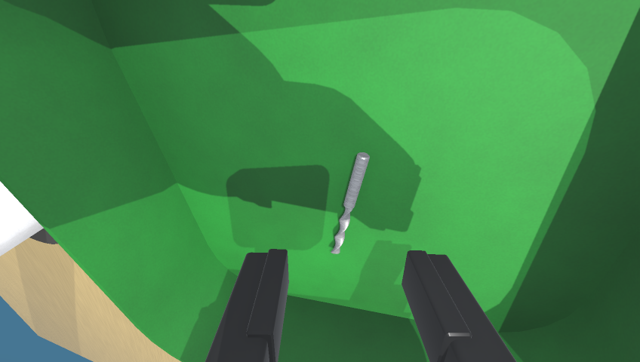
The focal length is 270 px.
> What's the depth to the bin @ [278, 135]?
[A] 11 centimetres [B] 18 centimetres [C] 31 centimetres [D] 6 centimetres
A
> Work out how far the surface at [55, 167] is from the bin @ [278, 135].
[A] 28 centimetres [B] 15 centimetres [C] 8 centimetres
C
> In terms of distance from the camera, does the surface at [200, 311] exceed the surface at [279, 193]?
[A] Yes [B] No
A
